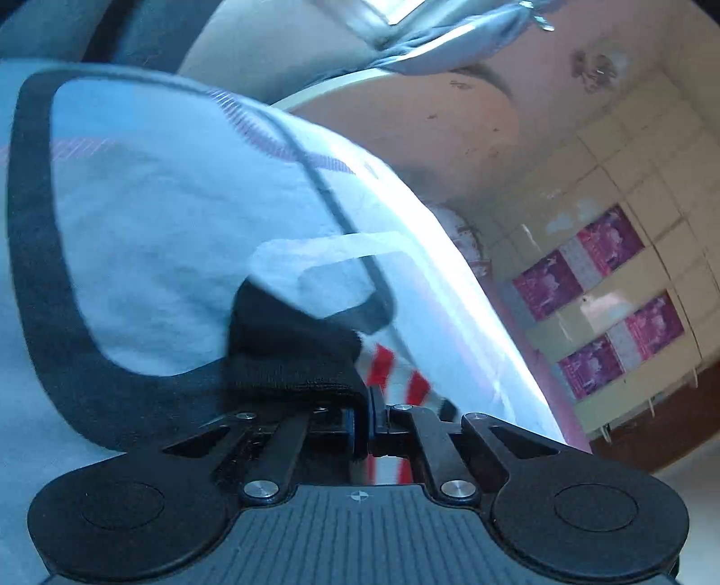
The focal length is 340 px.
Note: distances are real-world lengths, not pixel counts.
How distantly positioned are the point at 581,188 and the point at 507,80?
56.77 inches

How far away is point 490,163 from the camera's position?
1473mm

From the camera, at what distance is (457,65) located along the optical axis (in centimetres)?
61.5

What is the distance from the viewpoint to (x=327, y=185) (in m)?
0.220

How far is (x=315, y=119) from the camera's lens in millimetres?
626

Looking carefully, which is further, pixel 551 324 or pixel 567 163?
pixel 551 324

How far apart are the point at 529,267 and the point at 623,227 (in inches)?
32.40

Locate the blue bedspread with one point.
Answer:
(149,225)

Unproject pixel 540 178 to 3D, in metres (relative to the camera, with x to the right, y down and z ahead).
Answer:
(1.304, -0.974, 2.040)

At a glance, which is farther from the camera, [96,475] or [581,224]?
[581,224]

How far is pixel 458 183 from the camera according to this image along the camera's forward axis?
1506 millimetres

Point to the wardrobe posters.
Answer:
(610, 240)

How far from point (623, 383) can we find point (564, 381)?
517mm

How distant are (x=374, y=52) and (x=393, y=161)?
41.8 cm

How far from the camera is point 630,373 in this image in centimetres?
193.8

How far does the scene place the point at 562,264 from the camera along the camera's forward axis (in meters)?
2.114

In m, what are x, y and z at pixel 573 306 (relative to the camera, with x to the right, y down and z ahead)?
(1.569, -0.050, 2.125)

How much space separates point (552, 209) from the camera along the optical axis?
2058mm

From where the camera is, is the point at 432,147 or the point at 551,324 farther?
the point at 551,324
